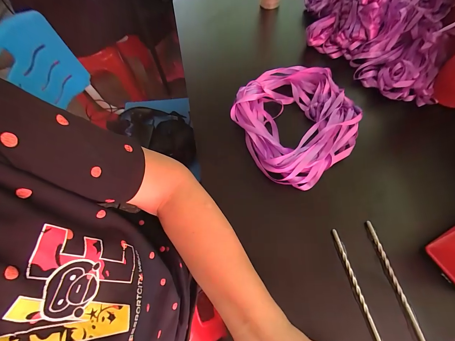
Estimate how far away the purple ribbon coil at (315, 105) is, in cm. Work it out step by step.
Opposite edges: (240, 87), (315, 184)
Real span ~ 20.7 cm
Apparent span = sqrt((315 - 240)**2 + (184 - 87)**2) = 123 px
Focal length ~ 230 px
Depth = focal length * real span / apparent span = 230 * 20.7 / 123 = 38.7 cm
